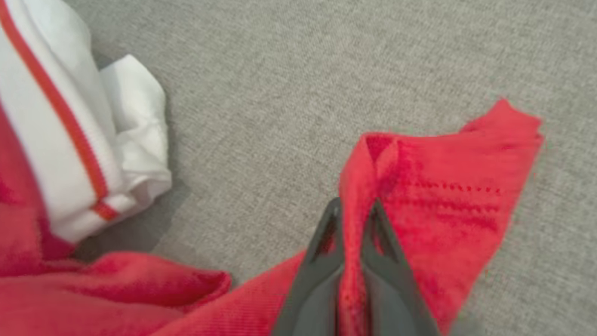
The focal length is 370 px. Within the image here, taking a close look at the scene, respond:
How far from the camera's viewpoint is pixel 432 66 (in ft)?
0.410

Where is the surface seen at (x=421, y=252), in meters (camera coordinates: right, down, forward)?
(0.034, 0.023, 0.099)

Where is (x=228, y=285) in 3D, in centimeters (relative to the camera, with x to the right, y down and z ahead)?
(-2.0, 3.4, 10.9)

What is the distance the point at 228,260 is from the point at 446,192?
6.8cm

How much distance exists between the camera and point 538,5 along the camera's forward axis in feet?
0.414

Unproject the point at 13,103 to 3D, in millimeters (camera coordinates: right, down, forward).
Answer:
(-81, -18, 113)

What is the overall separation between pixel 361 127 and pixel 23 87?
0.331 feet

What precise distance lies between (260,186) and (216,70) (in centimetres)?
5.3

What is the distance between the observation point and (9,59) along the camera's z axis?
117 mm

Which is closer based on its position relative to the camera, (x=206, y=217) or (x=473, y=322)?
(x=473, y=322)

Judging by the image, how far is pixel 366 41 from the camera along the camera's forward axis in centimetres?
13.6

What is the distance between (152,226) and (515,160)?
11.5cm

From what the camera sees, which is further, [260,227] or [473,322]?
[260,227]

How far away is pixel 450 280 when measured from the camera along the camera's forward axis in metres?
0.094

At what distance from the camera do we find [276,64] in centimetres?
14.1

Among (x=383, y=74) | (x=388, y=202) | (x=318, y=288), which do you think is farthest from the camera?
(x=383, y=74)

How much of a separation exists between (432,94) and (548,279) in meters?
0.065

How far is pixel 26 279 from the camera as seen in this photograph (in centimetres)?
10.6

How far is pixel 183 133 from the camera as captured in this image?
5.45 inches

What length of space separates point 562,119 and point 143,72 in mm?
143

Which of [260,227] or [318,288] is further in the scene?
[260,227]

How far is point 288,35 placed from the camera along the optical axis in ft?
0.479

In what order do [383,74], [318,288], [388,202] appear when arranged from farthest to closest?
[383,74], [388,202], [318,288]
